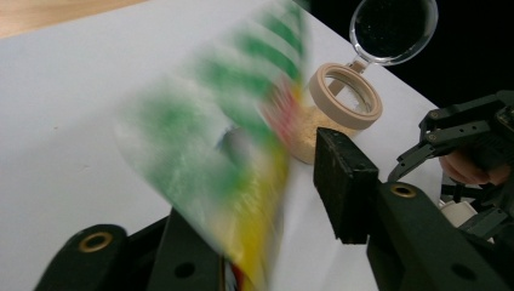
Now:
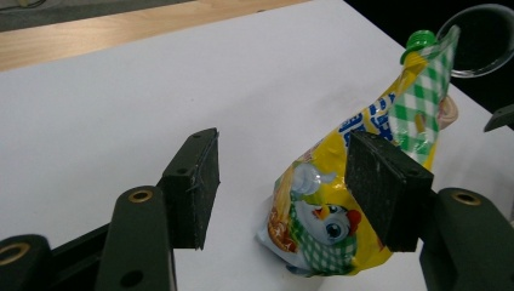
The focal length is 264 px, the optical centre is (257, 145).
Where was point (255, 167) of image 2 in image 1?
[150, 207]
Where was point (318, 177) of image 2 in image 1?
hidden
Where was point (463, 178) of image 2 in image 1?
hidden
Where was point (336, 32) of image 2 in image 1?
[256, 15]
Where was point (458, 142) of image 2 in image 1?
[390, 127]
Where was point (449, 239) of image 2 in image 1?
on the gripper
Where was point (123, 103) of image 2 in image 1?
out of view
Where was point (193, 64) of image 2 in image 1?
[61, 76]
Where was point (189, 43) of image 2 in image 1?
[56, 45]
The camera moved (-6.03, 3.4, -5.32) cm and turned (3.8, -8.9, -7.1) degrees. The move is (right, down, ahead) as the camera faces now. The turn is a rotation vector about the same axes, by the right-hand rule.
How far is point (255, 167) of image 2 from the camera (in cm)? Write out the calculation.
Same point in image 1: (150, 207)
Lens distortion: small
Corrected for the turn = (150, 207) rotated by (-3.8, 8.9, 7.1) degrees = (186, 211)
Parallax in x = 186 - 255 = -69 px
Pixels from centre = 186 - 257 = -71 px
Depth = (focal length * move right - pixels from centre * move ahead) / parallax = (264 * (-6.03) - (-71) * (-5.32)) / (-69) = (-1591.92 - 377.72) / (-69) = -1969.64 / (-69) = 28.5 cm
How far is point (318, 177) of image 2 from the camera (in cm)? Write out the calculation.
Same point in image 1: hidden, so can't triangulate
Depth by eye: about 19.5 cm
